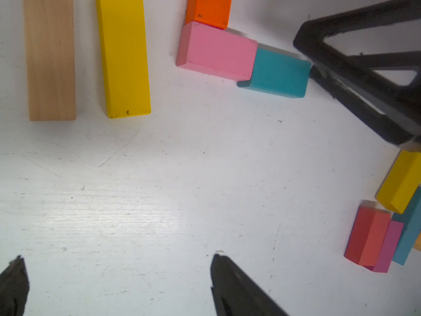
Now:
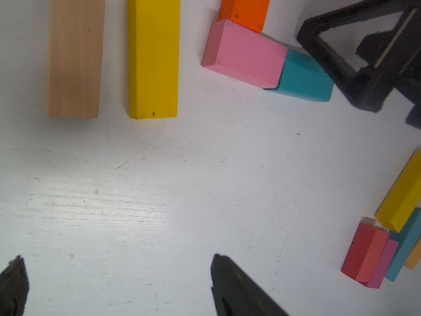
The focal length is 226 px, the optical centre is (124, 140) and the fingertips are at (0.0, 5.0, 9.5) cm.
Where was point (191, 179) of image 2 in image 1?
[174, 171]
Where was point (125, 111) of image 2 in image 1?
[102, 112]
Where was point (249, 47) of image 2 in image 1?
[217, 43]
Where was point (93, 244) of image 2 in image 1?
[84, 237]
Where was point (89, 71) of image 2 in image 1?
[63, 78]
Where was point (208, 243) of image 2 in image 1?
[198, 232]
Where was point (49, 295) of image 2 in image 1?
[46, 287]
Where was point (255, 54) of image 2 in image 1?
[224, 50]
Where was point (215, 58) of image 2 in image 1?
[186, 57]
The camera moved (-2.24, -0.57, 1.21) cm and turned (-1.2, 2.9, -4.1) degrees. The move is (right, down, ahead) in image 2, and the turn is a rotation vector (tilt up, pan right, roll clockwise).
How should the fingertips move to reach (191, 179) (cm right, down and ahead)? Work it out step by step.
Match in image 1: (174, 171)
Lens distortion: small
Without the rotation = (174, 171) rotated by (1.2, -2.9, 4.1) degrees = (160, 169)
Disparity in x = 160 − 191 = -31 px
Pixels from centre = 160 − 124 = 36 px
Depth = (focal length × move right − pixels from centre × move ahead) ÷ disparity = (226 × (-2.24) − 36 × 1.21) ÷ (-31) = (-506.24 − 43.56) ÷ (-31) = -549.8 ÷ (-31) = 17.7 cm
Right of the camera ≈ 5.3 cm
Down from the camera ≈ 2.8 cm
Offset = (right, down, depth) − fingertips = (5.3, 2.8, 17.7) − (0.0, 5.0, 9.5) = (5.3, -2.2, 8.2) cm
Is that point where the fingertips would close? no
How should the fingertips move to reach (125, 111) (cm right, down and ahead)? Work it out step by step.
Match in image 1: (102, 112)
Lens distortion: small
Without the rotation = (102, 112) rotated by (1.2, -2.9, 4.1) degrees = (93, 105)
Disparity in x = 93 − 125 = -32 px
Pixels from centre = 93 − 124 = -31 px
Depth = (focal length × move right − pixels from centre × move ahead) ÷ disparity = (226 × (-2.24) − (-31) × 1.21) ÷ (-32) = (-506.24 − (-37.51)) ÷ (-32) = -468.73 ÷ (-32) = 14.6 cm
Right of the camera = (x − centre x) × depth ÷ focal length = (125 − 124) × 14.6 ÷ 226 = 0.1 cm
Down from the camera = (y − centre y) × depth ÷ focal length = (111 − 140) × 14.6 ÷ 226 = -1.9 cm
Offset = (right, down, depth) − fingertips = (0.1, -1.9, 14.6) − (0.0, 5.0, 9.5) = (0.1, -6.9, 5.1) cm
Is that point where the fingertips would close? no
